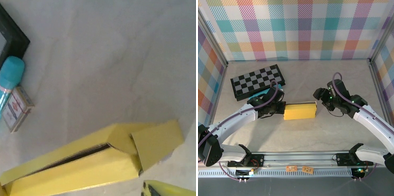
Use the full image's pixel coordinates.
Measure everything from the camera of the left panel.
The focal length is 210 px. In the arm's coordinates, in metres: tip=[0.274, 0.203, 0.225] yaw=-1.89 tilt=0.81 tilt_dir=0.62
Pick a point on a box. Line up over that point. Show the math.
Box: at (76, 170)
Going straight down, the gripper lands at: (147, 155)
Offset right in the image ≈ -0.059 m
Offset up in the image ≈ -0.019 m
Image right, in the arm's axes = (cos(yaw), sin(yaw)) = (cos(-1.89), sin(-1.89)) = (-0.314, -0.949)
Image up, in the arm's axes = (-sin(yaw), cos(yaw)) = (0.949, -0.314)
Move = offset right * image right + offset up * image up = -0.059 * (-0.314, -0.949) + (-0.019) * (0.949, -0.314) = (0.000, 0.062) m
Goal = tip + move = (0.274, 0.203) + (0.000, 0.062) = (0.274, 0.265) m
Distance to move = sqrt(0.000^2 + 0.062^2) = 0.062 m
Lined up before moving (within 0.02 m)? 0.062 >= 0.02, so no
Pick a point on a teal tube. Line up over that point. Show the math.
Teal tube: at (4, 94)
Going straight down, the gripper lands at: (147, 155)
Offset right in the image ≈ -0.336 m
Offset up in the image ≈ 0.071 m
Image right, in the arm's axes = (cos(yaw), sin(yaw)) = (cos(-1.89), sin(-1.89)) = (-0.314, -0.949)
Image up, in the arm's axes = (-sin(yaw), cos(yaw)) = (0.949, -0.314)
Move = offset right * image right + offset up * image up = -0.336 * (-0.314, -0.949) + 0.071 * (0.949, -0.314) = (0.173, 0.297) m
Goal = tip + move = (0.274, 0.203) + (0.173, 0.297) = (0.447, 0.500) m
Distance to move = sqrt(0.173^2 + 0.297^2) = 0.344 m
Lined up before moving (within 0.02 m)? 0.344 >= 0.02, so no
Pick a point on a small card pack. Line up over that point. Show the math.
Small card pack: at (16, 108)
Going straight down, the gripper lands at: (147, 155)
Offset right in the image ≈ -0.310 m
Offset up in the image ≈ 0.040 m
Image right, in the arm's axes = (cos(yaw), sin(yaw)) = (cos(-1.89), sin(-1.89)) = (-0.314, -0.949)
Image up, in the arm's axes = (-sin(yaw), cos(yaw)) = (0.949, -0.314)
Move = offset right * image right + offset up * image up = -0.310 * (-0.314, -0.949) + 0.040 * (0.949, -0.314) = (0.135, 0.282) m
Goal = tip + move = (0.274, 0.203) + (0.135, 0.282) = (0.409, 0.485) m
Distance to move = sqrt(0.135^2 + 0.282^2) = 0.313 m
Lined up before moving (within 0.02 m)? 0.313 >= 0.02, so no
